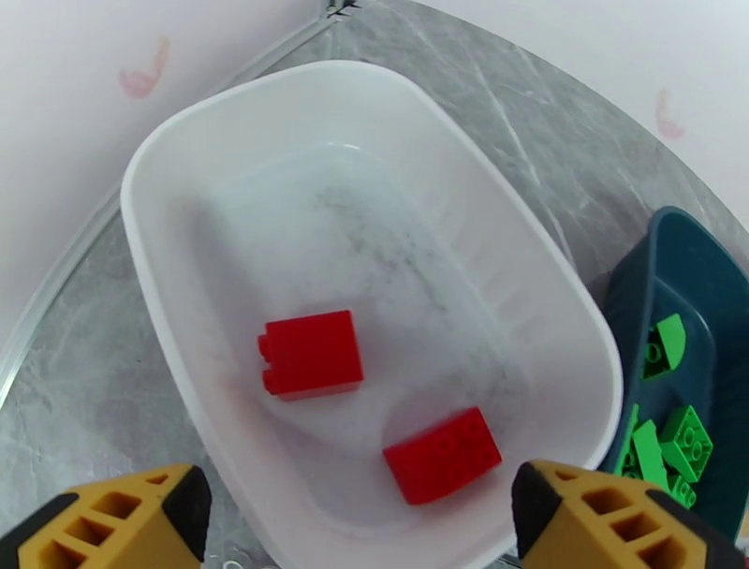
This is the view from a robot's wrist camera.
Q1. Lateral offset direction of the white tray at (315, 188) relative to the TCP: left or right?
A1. left

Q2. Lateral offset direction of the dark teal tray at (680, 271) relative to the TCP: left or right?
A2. right

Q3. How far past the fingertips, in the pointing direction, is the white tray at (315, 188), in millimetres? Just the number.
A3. 178

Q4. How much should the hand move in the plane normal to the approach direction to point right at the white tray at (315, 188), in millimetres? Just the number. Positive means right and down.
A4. -31, -34

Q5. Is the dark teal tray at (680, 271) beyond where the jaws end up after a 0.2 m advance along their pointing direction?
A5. no

